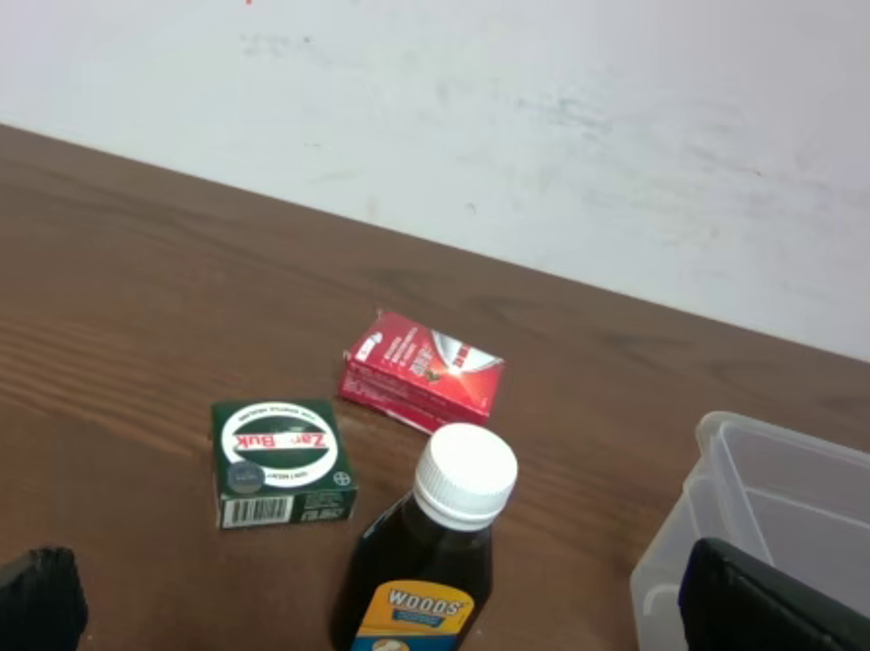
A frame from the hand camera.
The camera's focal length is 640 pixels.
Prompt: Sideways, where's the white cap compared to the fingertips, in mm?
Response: Right: 32 mm

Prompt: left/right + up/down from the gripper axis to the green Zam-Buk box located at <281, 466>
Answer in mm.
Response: Left: 39 mm and down: 104 mm

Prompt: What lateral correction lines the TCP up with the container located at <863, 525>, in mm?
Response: Right: 243 mm

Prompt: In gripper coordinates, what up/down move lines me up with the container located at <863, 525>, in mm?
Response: Down: 139 mm

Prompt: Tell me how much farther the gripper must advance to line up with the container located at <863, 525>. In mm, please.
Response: 168 mm

